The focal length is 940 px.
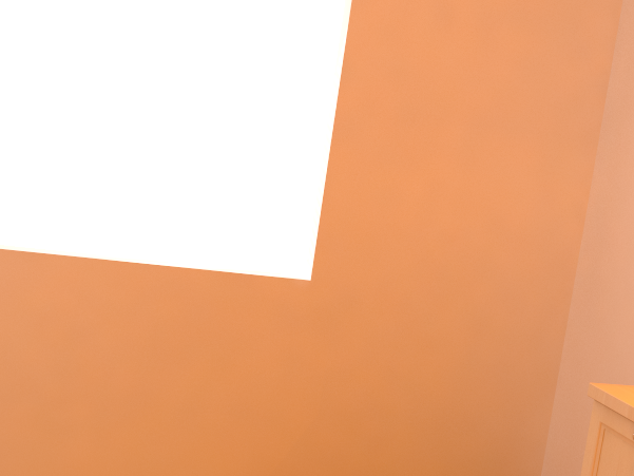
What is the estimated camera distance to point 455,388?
382cm

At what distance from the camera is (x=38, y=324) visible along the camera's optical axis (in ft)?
11.1

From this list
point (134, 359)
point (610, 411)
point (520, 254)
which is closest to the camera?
point (610, 411)

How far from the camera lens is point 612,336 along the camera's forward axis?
11.7 ft

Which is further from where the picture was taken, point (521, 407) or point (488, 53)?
point (521, 407)

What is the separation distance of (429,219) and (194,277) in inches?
37.2

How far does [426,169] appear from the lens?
3.66 meters

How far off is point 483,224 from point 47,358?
1734 millimetres

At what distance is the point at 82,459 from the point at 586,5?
2.63 meters

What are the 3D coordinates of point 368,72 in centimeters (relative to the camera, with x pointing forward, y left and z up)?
(355, -20, 63)

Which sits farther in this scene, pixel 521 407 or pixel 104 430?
pixel 521 407

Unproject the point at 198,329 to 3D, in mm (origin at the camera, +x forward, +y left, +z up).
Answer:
(3527, 438, -342)

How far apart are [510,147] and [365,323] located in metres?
0.92

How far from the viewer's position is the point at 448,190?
3.69 m

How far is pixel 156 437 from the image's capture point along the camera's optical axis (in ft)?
11.6

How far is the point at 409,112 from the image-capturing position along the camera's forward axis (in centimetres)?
361

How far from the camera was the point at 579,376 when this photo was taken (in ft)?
12.4

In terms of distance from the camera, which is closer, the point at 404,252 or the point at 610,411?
the point at 610,411

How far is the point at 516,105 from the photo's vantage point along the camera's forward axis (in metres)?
3.72

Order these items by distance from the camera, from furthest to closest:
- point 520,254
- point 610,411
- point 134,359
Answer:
1. point 520,254
2. point 134,359
3. point 610,411

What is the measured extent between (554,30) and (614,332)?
1231 millimetres

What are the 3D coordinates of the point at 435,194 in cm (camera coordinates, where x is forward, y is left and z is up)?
(368, -47, 17)

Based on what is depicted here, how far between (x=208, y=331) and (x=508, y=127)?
4.70 feet
